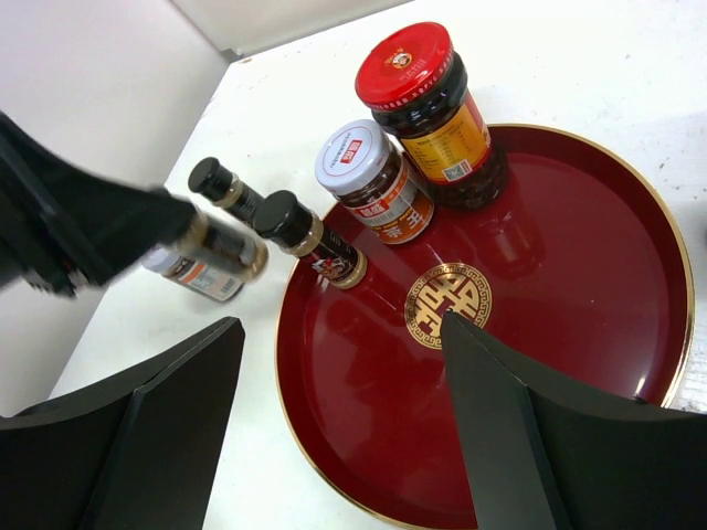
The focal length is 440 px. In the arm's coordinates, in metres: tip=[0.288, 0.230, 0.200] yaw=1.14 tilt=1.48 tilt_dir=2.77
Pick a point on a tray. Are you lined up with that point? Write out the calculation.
Tray: at (570, 269)
Spot straight below the gripper: (502, 429)
Offset right in the picture: about 0.067 m
Offset up in the picture: about 0.094 m
Picture right, in the arm's axes = (cos(yaw), sin(yaw)) = (cos(1.14), sin(1.14)) = (0.418, 0.909)
Picture up, in the arm's axes = (-sin(yaw), cos(yaw)) = (-0.909, 0.418)
Move = offset right * picture right + offset up * picture up = 0.067 * (0.418, 0.909) + 0.094 * (-0.909, 0.418) = (-0.057, 0.100) m
Target = tip + move = (0.288, 0.230) + (-0.057, 0.100) = (0.231, 0.330) m
Length of the move = sqrt((-0.057)^2 + 0.100^2) = 0.115 m
Lined up (within 0.02 m)? 0.115 >= 0.02, so no
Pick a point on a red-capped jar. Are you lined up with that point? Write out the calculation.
Red-capped jar: at (411, 80)
Spot straight below the gripper: (502, 429)
Offset right in the picture: about 0.026 m (as if seen from straight overhead; perspective puts the point's pixel left of the landing spot)
Offset up in the picture: about 0.165 m
Picture right, in the arm's axes = (cos(yaw), sin(yaw)) = (cos(1.14), sin(1.14)) = (0.418, 0.909)
Picture up, in the arm's axes = (-sin(yaw), cos(yaw)) = (-0.909, 0.418)
Move = offset right * picture right + offset up * picture up = 0.026 * (0.418, 0.909) + 0.165 * (-0.909, 0.418) = (-0.139, 0.093) m
Target = tip + move = (0.288, 0.230) + (-0.139, 0.093) = (0.149, 0.323) m
Length of the move = sqrt((-0.139)^2 + 0.093^2) = 0.167 m
Lined up (within 0.02 m)? 0.167 >= 0.02, so no
